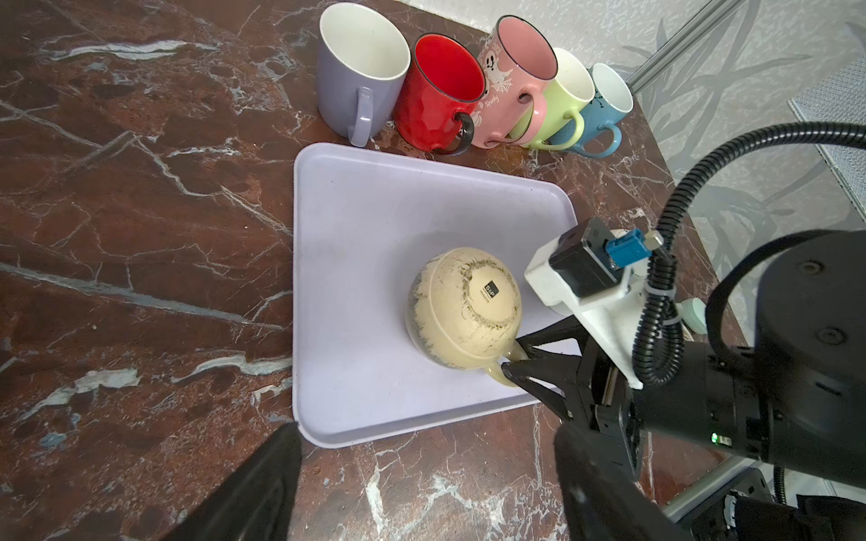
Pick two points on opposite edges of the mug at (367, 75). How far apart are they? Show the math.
Physical size ≈ 8.3 cm
Endpoints: (317, 73), (404, 77)
Size in pixels = √((404 - 317)² + (77 - 73)²) = 87 px
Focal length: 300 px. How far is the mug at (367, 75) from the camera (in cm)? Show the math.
Depth = focal length × physical size / size in pixels = 300 × 8.3 / 87 = 28.6 cm
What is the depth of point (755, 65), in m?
0.582
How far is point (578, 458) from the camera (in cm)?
8.0
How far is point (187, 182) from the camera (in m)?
0.265
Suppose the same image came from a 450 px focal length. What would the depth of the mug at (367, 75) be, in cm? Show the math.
Depth = focal length × physical size / size in pixels = 450 × 8.3 / 87 = 42.9 cm
